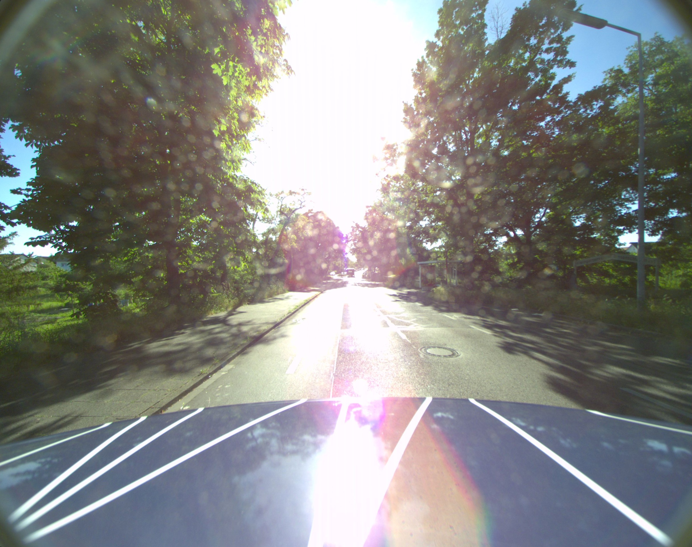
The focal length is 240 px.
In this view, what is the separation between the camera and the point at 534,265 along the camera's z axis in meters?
21.6

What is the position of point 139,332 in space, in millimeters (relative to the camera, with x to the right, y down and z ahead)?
(-5165, 1393, 6045)

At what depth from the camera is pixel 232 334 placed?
6.69 m

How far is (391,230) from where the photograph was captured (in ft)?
84.1

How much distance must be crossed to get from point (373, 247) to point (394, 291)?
2511 cm

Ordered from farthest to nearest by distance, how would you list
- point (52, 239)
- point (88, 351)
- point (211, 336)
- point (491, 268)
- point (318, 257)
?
point (318, 257) → point (491, 268) → point (52, 239) → point (211, 336) → point (88, 351)

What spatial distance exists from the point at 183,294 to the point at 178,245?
2643 millimetres

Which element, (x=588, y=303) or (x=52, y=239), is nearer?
(x=52, y=239)

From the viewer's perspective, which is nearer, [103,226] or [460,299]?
[103,226]

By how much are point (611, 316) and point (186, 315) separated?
12598 mm

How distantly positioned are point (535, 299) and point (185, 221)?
14928 millimetres

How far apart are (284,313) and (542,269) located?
21291mm

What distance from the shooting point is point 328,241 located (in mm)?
42742

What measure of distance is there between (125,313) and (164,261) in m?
4.16

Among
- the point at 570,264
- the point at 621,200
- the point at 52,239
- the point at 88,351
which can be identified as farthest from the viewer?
the point at 570,264

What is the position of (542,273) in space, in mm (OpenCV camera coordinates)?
(16737, -222, 20896)

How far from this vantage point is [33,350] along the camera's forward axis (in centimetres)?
446

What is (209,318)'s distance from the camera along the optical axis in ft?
29.0

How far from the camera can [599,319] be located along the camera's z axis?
7022 millimetres

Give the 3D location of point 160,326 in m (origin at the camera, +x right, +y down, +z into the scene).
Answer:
(-5.11, 1.38, 6.64)

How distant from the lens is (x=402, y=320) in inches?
335

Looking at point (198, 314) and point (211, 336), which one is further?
point (198, 314)

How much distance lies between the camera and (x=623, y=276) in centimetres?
1765
